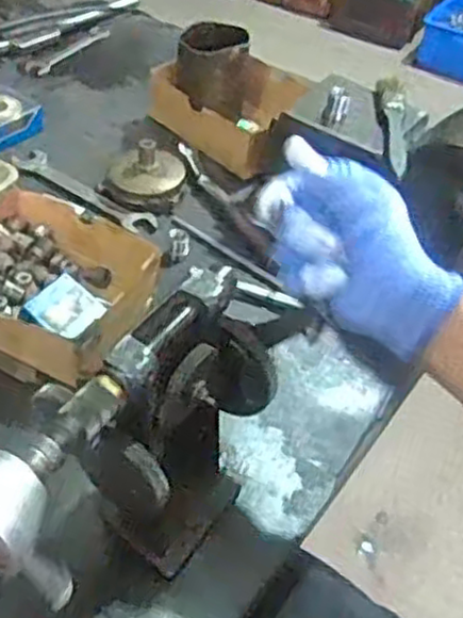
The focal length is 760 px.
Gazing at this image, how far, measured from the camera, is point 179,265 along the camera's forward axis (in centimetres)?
68.9

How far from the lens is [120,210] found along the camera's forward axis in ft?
2.374

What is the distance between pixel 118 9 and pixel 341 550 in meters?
0.839

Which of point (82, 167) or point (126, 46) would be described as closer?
point (82, 167)

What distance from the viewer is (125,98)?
88.8 centimetres

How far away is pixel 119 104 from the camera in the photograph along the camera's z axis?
88.1 centimetres

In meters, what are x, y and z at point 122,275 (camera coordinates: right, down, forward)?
(-0.094, -0.029, 0.644)

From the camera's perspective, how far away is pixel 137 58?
3.154ft

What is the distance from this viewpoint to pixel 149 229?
2.352 ft

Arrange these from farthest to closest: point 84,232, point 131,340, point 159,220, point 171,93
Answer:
1. point 171,93
2. point 159,220
3. point 84,232
4. point 131,340

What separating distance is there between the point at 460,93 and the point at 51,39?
1.749 metres

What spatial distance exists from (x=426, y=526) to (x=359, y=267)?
36.13 inches

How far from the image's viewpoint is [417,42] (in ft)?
8.081

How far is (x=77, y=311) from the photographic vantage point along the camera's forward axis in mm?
588

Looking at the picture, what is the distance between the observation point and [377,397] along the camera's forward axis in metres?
0.615

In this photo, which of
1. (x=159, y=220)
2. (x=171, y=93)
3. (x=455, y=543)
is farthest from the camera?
(x=455, y=543)

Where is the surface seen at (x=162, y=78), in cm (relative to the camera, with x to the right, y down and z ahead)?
(-7.9, -26.1, 84.4)

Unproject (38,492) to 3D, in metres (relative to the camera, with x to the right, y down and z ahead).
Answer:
(-0.081, 0.077, 0.316)

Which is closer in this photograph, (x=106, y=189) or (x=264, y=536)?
(x=264, y=536)

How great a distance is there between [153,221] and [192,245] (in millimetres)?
48

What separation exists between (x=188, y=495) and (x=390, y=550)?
76.2cm

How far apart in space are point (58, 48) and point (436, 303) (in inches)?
26.77

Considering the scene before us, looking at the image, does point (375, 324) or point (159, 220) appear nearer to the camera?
point (375, 324)
